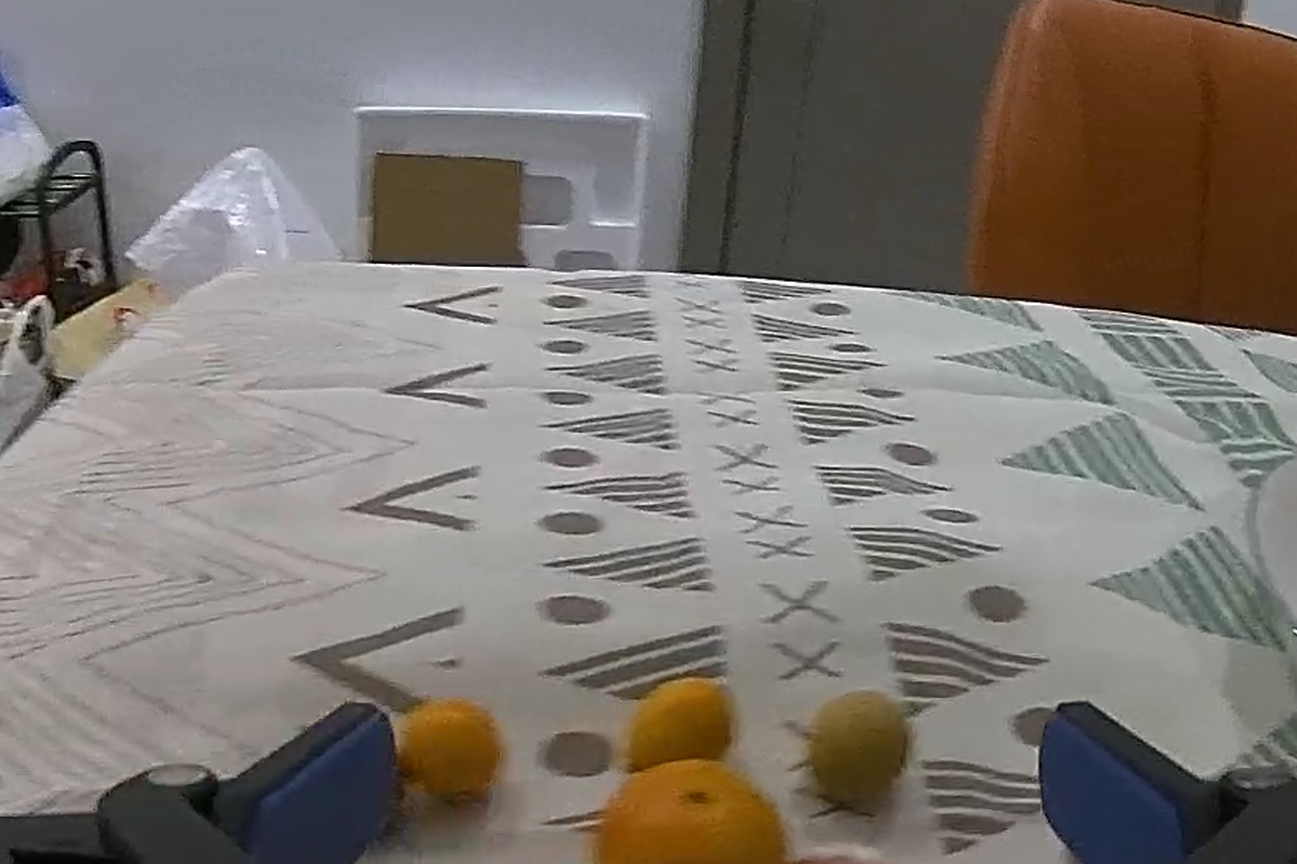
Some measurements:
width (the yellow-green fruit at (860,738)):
2.4 centimetres
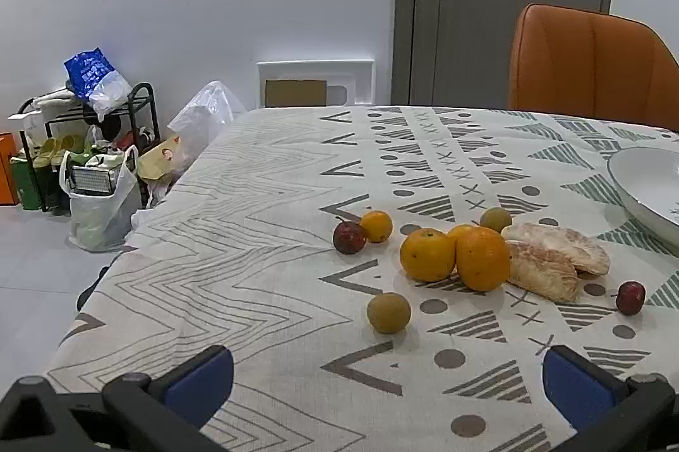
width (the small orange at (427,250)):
3.7 centimetres
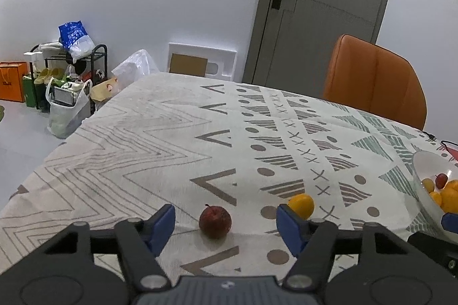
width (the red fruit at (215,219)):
2.5 centimetres
